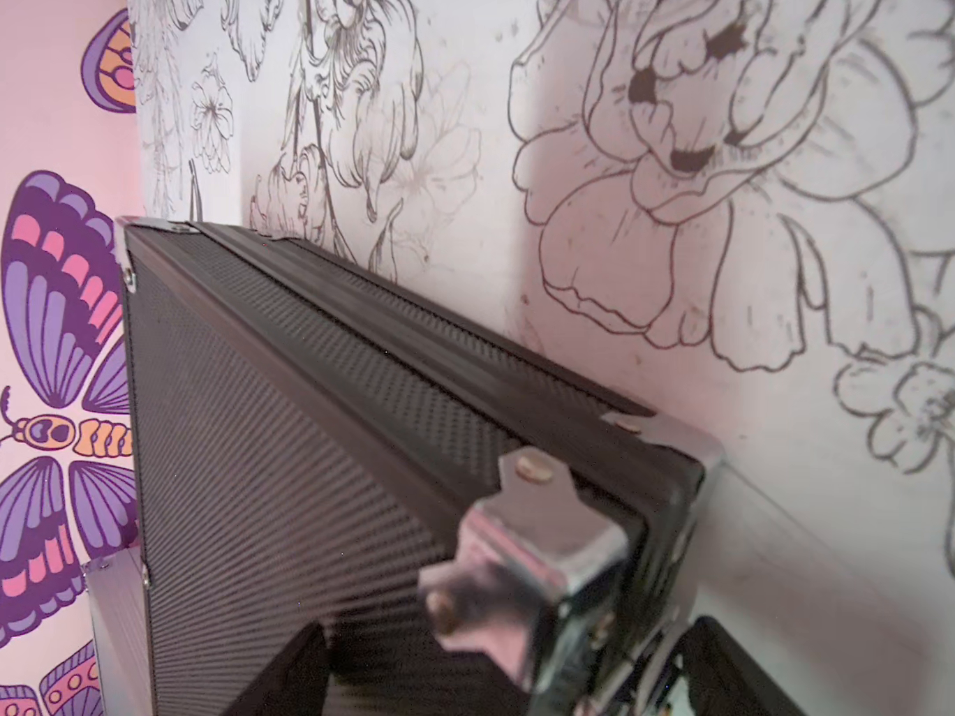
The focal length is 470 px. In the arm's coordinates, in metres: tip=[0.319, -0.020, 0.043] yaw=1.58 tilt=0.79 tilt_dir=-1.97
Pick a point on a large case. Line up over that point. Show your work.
Large case: pixel (391, 483)
Going straight down, the gripper lands at: (510, 650)
Gap right in the image ≈ -0.008 m
Gap up in the image ≈ 0.037 m
Image right, in the arm's axes = (cos(yaw), sin(yaw)) = (cos(1.58), sin(1.58)) = (-0.009, 1.000)
Image up, in the arm's axes = (-sin(yaw), cos(yaw)) = (-1.000, -0.009)
Move = gap right × image right + gap up × image up = -0.008 × (-0.009, 1.000) + 0.037 × (-1.000, -0.009) = (-0.037, -0.008) m
Goal = tip + move = (0.319, -0.020) + (-0.037, -0.008) = (0.282, -0.028) m
Distance to move = √((-0.037)² + (-0.008)²) = 0.038 m
Lined up to begin with (within 0.02 m)? 0.038 ≥ 0.02, so no
